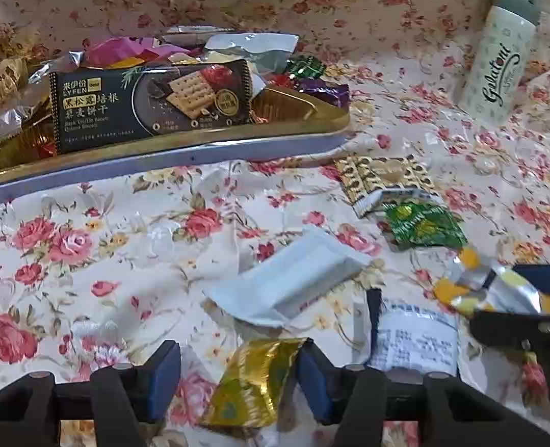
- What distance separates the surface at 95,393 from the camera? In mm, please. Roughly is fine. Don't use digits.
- seventy-eight millimetres
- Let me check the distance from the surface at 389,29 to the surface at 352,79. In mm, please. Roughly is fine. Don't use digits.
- eighty-five millimetres
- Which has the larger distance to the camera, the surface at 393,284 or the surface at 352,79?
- the surface at 352,79
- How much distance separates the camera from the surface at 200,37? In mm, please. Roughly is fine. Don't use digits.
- three hundred twenty-four millimetres
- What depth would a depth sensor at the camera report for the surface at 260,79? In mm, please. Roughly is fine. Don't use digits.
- two hundred seventy-five millimetres
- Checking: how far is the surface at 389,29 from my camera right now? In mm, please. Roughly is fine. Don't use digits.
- four hundred ten millimetres
